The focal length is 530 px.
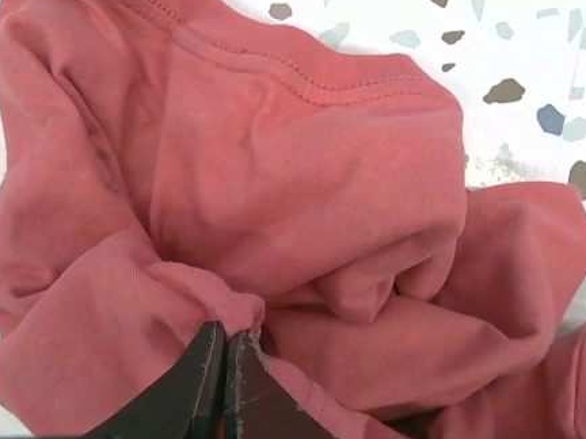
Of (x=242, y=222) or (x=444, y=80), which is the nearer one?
(x=242, y=222)

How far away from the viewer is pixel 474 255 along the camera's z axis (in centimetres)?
21.2

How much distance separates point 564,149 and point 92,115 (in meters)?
0.216

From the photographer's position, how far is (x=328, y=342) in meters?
0.197

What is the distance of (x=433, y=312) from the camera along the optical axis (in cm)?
19.8

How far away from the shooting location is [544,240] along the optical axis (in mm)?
207

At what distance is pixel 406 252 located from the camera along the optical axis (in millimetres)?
178

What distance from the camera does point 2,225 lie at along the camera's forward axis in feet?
0.644

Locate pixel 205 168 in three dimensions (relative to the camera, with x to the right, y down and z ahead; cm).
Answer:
(-3.3, -1.9, 20.0)

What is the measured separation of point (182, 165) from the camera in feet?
0.692

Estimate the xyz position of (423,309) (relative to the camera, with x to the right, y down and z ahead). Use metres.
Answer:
(0.049, 0.034, 0.199)

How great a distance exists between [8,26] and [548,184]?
0.228 m

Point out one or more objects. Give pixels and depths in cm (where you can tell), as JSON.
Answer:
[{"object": "cloth", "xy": [231, 325]}, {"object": "shirt", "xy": [262, 180], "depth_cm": 18.4}]

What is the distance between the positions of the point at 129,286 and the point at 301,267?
0.058 metres

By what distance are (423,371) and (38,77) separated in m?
0.190

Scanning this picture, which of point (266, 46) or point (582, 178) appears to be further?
point (582, 178)

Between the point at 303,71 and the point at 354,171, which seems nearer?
the point at 354,171

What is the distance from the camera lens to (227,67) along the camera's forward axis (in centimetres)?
20.6
